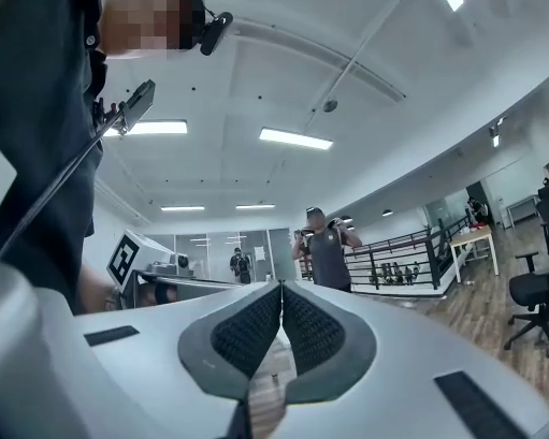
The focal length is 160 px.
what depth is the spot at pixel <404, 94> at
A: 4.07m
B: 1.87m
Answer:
B
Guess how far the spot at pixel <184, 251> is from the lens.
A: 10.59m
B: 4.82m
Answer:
B
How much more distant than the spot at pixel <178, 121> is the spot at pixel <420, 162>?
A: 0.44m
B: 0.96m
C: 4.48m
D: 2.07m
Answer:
A
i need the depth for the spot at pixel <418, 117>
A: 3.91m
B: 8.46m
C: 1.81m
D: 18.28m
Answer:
C
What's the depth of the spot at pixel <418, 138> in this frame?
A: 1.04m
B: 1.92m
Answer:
B
